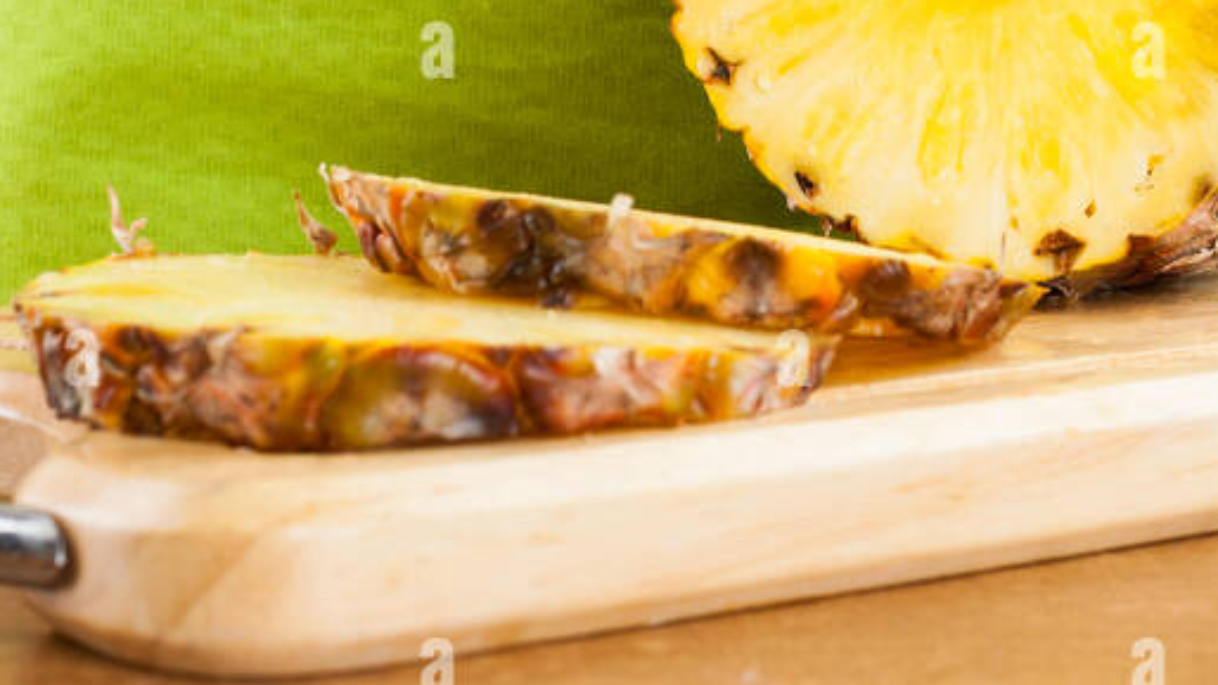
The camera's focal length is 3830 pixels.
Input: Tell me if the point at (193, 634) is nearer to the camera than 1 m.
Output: yep
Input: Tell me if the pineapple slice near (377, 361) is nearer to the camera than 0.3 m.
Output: nope
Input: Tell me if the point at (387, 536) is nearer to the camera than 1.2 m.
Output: yep
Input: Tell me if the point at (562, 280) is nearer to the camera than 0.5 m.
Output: nope
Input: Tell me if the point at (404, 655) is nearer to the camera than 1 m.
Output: yep
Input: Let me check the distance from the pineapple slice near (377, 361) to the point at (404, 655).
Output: ~5.5 cm
